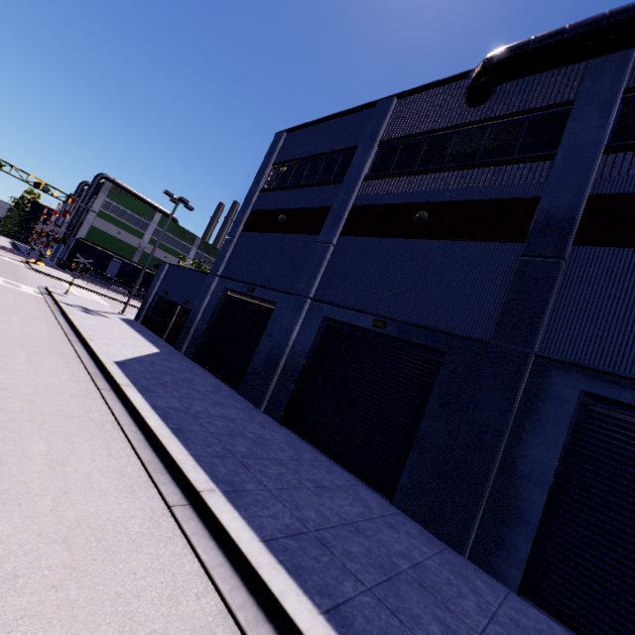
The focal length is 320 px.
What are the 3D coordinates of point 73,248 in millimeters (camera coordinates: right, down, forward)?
(-34212, -9685, 44594)

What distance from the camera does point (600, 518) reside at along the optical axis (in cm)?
636

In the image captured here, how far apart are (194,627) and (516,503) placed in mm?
6793

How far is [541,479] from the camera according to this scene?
6.86 m

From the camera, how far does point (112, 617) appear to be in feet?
10.0

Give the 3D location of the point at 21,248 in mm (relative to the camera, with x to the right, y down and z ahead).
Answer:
(-52762, -12285, 56562)

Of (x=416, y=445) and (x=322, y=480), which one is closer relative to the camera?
(x=322, y=480)

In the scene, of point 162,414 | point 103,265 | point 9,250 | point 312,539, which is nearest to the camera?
point 312,539

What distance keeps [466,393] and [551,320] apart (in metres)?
2.68

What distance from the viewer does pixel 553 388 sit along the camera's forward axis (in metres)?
7.29

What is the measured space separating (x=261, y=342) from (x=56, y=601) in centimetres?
1139

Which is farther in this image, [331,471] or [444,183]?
[444,183]

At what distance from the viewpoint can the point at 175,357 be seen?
15.9 metres

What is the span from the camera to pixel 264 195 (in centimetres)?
1889

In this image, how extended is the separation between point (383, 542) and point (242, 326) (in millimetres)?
11871

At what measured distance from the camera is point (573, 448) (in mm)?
6965

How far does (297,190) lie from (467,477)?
14823 mm

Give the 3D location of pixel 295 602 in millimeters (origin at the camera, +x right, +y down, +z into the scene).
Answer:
(-265, 3390, 3773)

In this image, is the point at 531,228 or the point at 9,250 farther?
the point at 9,250

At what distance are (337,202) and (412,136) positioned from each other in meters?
3.93

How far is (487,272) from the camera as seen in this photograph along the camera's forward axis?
915 cm

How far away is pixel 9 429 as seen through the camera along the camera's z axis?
17.2 feet

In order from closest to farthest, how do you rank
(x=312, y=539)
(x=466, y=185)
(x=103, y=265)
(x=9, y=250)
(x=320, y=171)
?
(x=312, y=539), (x=466, y=185), (x=320, y=171), (x=9, y=250), (x=103, y=265)
